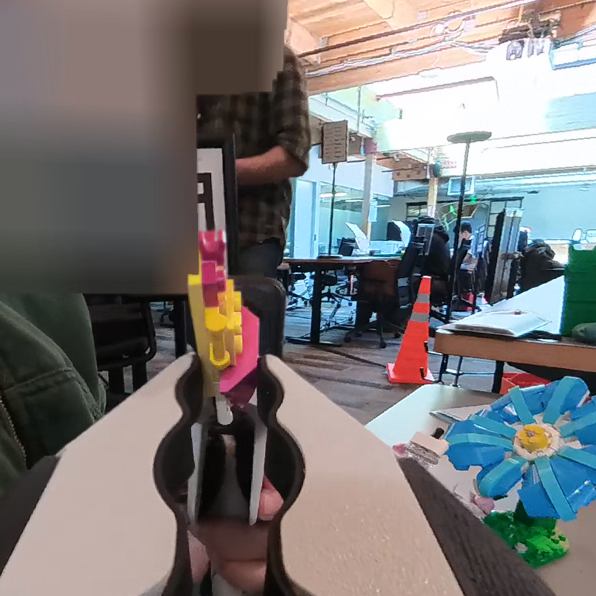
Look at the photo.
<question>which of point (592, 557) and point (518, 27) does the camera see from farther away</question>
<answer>point (518, 27)</answer>
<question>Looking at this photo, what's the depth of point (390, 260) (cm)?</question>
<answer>486.3</answer>
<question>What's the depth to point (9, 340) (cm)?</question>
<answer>23.7</answer>
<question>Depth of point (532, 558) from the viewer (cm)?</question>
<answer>33.5</answer>
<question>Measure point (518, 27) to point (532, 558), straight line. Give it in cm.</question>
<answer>631.3</answer>
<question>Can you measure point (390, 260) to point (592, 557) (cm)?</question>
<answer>457.5</answer>
